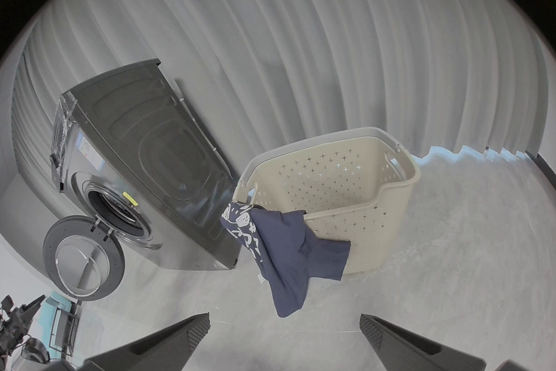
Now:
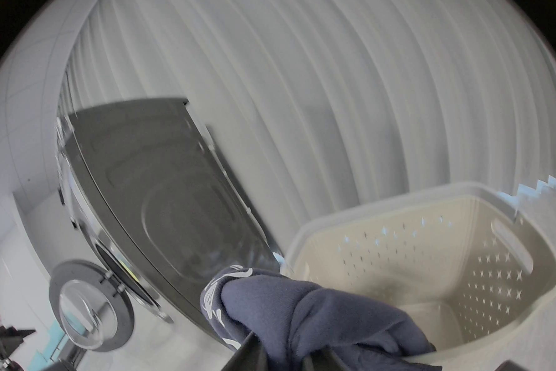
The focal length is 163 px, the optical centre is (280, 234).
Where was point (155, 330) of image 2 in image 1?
[140, 272]
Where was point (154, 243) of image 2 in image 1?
[150, 177]
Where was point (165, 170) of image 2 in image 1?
[149, 123]
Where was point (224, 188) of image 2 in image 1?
[194, 132]
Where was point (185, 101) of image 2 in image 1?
[158, 62]
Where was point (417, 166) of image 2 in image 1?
[357, 115]
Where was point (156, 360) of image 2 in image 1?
[148, 297]
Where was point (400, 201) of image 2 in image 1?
[319, 139]
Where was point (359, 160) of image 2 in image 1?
[307, 107]
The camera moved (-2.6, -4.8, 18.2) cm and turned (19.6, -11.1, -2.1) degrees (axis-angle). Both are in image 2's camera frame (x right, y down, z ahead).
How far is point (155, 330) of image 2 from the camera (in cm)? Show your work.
Match in image 1: (140, 272)
Lens distortion: too large to triangulate
Depth ≈ 86.9 cm
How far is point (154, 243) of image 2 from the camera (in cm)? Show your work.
Match in image 1: (150, 177)
Lens distortion: too large to triangulate
Depth ≈ 28.0 cm
